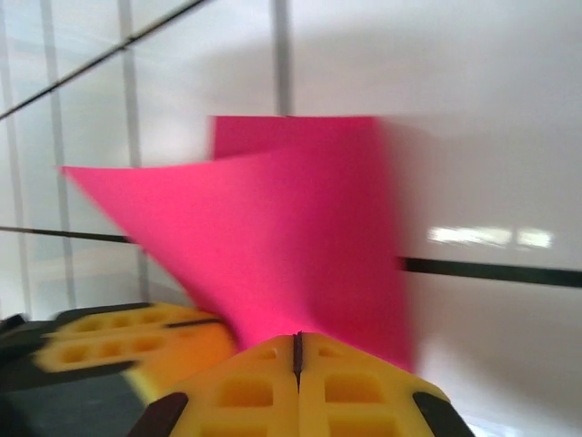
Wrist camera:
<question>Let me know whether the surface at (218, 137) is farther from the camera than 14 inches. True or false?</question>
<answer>false</answer>
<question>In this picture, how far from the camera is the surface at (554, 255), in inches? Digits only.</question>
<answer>3.1</answer>
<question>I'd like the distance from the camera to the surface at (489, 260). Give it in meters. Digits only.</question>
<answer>0.087</answer>
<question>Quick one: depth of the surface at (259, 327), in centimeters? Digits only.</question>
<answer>13.0</answer>
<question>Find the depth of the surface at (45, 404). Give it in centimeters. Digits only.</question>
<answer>10.7</answer>
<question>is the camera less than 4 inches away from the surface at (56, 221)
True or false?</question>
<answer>false</answer>
